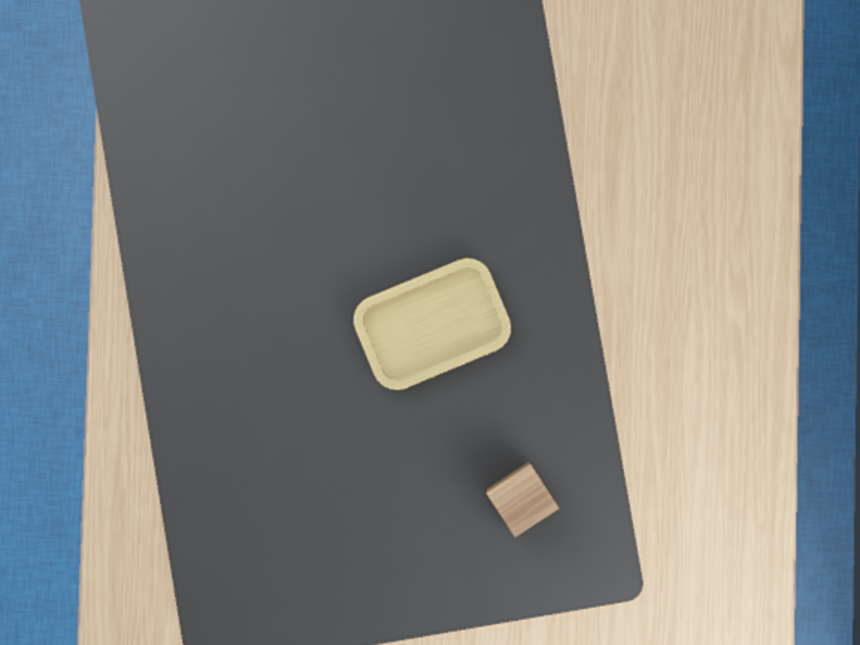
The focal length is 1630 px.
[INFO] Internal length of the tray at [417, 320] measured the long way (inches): 3.5 inches
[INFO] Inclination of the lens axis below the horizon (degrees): 87 deg
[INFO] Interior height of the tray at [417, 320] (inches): 0.3 inches
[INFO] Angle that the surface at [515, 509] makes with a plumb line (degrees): 90 deg
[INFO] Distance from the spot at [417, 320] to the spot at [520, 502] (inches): 5.9 inches
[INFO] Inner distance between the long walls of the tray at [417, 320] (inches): 2.2 inches
